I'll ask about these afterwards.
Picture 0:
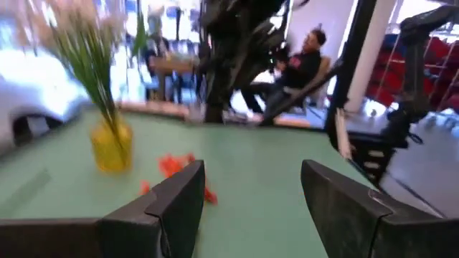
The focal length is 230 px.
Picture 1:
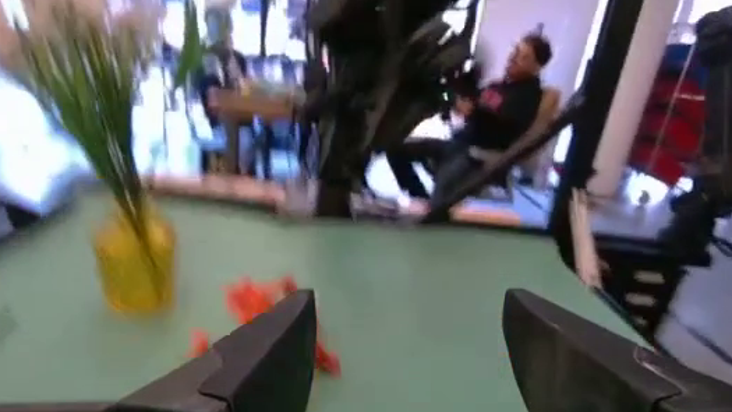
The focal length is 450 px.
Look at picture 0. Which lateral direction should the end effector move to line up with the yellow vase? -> Left
